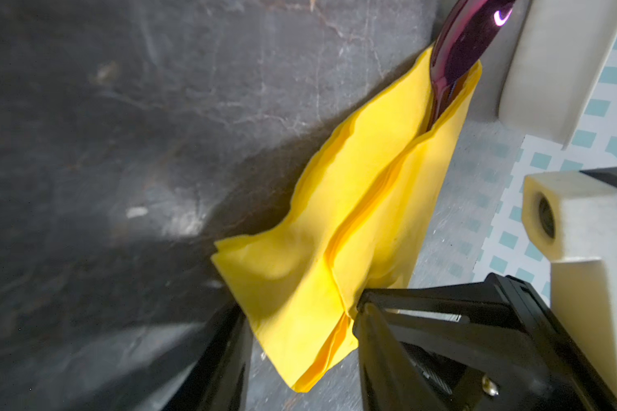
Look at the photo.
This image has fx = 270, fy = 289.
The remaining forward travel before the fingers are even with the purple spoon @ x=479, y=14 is 7.7 centimeters.
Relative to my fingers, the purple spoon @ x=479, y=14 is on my right.
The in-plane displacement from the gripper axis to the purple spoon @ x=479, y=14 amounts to 8.1 centimeters right and 8.9 centimeters up.
